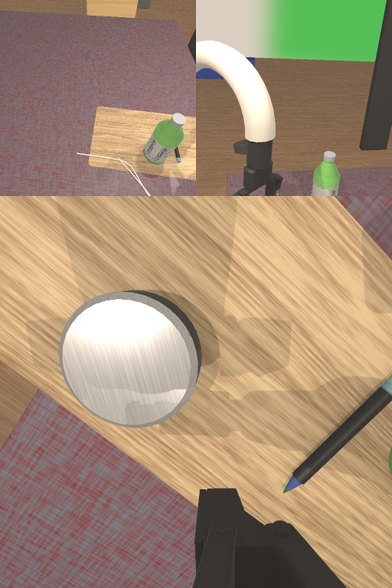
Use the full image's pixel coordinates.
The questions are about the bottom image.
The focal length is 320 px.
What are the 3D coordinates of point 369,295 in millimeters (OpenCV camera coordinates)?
(112, -63, 200)

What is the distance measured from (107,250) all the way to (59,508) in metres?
0.210

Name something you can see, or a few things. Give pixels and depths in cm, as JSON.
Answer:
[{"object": "can", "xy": [130, 358], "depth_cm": 19.5}, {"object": "marker", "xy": [347, 431], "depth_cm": 22.0}]

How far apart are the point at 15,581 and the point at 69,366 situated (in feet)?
0.793

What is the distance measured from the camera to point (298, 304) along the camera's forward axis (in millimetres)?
207

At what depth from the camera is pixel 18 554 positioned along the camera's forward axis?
0.304 m

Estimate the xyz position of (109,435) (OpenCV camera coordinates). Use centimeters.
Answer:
(-6.6, 3.4, 25.4)

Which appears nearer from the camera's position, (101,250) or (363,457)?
(101,250)

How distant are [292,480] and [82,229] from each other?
0.736ft

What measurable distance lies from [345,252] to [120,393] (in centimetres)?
16.5

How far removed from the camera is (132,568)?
0.975 feet

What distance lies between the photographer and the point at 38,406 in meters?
0.252

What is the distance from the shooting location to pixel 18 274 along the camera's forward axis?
0.724 feet

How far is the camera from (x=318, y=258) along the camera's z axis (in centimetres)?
19.7

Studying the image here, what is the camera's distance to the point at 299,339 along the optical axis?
0.214m

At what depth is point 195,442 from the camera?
0.248 m
